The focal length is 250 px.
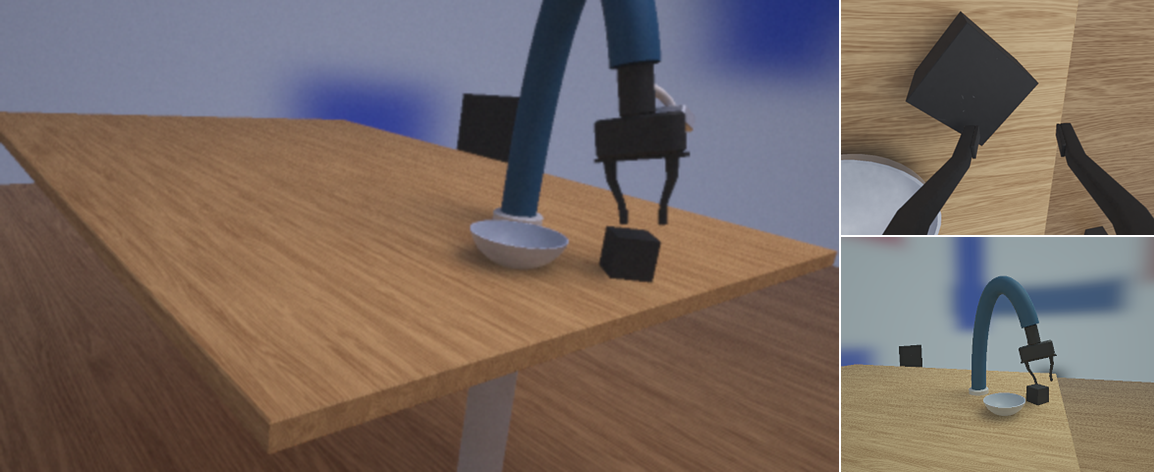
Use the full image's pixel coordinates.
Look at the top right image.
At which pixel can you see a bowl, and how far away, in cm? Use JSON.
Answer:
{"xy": [854, 205], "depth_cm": 25.7}

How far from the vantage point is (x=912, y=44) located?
19.8 cm

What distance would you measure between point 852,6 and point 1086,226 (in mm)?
2060

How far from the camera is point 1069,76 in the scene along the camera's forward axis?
123.0cm

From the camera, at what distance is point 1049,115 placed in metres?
0.256

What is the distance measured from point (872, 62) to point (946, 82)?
0.084 meters

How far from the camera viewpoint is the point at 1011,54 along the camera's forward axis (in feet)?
0.713

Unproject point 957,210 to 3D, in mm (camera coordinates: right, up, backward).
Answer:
(-46, -108, -295)

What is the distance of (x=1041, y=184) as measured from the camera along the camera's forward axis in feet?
0.991

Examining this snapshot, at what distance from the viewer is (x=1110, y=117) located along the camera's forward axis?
1.412 metres

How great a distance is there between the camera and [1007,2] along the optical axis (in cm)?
19.6

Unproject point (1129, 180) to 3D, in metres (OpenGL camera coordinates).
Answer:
(0.925, -0.440, -1.712)

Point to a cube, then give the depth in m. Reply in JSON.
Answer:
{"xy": [969, 80], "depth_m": 0.157}

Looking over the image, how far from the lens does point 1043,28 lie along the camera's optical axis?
0.693 feet

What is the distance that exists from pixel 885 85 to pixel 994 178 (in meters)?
0.151
